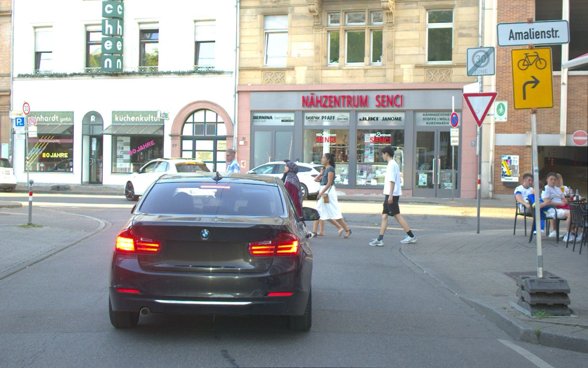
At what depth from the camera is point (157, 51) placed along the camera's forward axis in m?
48.1

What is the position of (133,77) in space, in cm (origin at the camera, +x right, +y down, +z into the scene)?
(-723, -466, 4792)

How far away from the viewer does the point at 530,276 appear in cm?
1469

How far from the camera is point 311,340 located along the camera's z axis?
907 centimetres

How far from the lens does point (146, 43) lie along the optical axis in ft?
157

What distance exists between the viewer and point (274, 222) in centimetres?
882

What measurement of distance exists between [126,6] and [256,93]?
23.6 feet

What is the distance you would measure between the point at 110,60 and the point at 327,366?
42735 millimetres

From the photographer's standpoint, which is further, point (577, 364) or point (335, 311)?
point (335, 311)

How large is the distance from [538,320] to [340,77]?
34.5 meters

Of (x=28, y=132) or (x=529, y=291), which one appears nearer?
(x=529, y=291)

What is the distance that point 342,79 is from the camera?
44.3 meters

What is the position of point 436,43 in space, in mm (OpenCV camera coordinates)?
(5898, -5568, 42939)

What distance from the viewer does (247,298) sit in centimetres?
842

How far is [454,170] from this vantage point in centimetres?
4251

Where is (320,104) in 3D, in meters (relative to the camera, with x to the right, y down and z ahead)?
(1.20, -3.20, 44.50)

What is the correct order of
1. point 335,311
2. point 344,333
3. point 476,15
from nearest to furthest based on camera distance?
1. point 344,333
2. point 335,311
3. point 476,15

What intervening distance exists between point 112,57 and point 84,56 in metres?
1.26

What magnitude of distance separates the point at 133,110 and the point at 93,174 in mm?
3639

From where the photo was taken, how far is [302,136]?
44.9m

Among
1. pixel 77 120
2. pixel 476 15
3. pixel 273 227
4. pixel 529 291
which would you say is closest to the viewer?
pixel 273 227

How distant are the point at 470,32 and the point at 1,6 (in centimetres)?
2287

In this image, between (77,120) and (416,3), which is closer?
(416,3)
